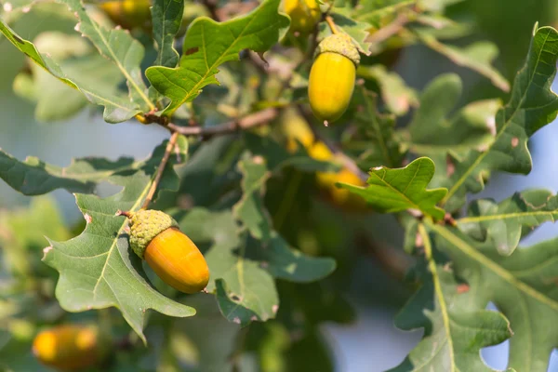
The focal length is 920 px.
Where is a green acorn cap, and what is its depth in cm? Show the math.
Location: (147, 228)
Opposite edges: (130, 243), (166, 213)
Span in pixels = √((166 − 130)² + (243 − 213)²) = 47 px
Actual span ≈ 1.3 cm
Depth = focal length × actual span ÷ span in pixels = 920 × 1.3 ÷ 47 = 25.4 cm
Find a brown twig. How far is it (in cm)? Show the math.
Location: (228, 126)
Opposite edges: (171, 130), (276, 116)
Span in pixels = √((276 − 171)² + (130 − 116)²) = 106 px
Actual span ≈ 3.8 cm
Depth = focal length × actual span ÷ span in pixels = 920 × 3.8 ÷ 106 = 33.0 cm
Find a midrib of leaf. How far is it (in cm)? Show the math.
Location: (498, 136)
Opposite edges: (442, 205), (548, 33)
Span in pixels = √((548 − 442)² + (205 − 33)²) = 202 px
Actual span ≈ 6.5 cm
Depth = focal length × actual span ÷ span in pixels = 920 × 6.5 ÷ 202 = 29.6 cm
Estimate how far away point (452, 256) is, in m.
0.300
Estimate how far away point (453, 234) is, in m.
0.299
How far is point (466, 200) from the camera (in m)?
0.297
